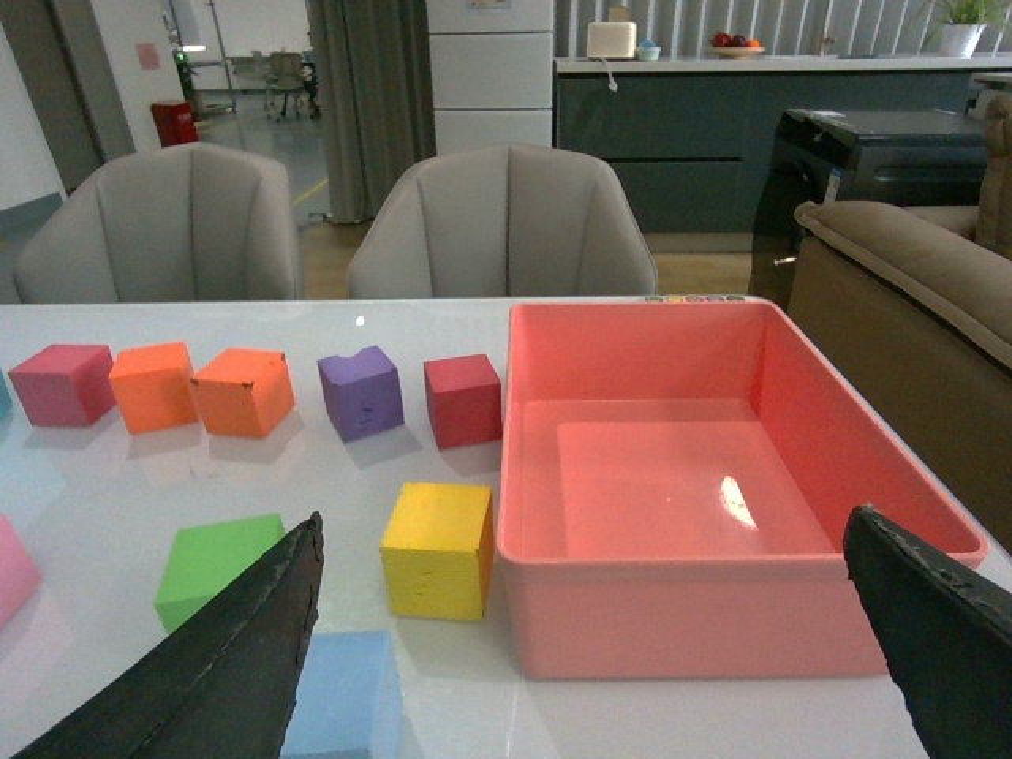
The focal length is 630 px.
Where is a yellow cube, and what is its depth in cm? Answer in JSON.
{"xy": [437, 546], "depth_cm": 37.5}
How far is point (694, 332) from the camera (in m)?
0.59
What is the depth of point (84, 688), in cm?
37.1
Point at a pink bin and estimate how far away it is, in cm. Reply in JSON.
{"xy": [690, 454], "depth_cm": 54.8}
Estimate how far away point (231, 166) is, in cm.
104.1
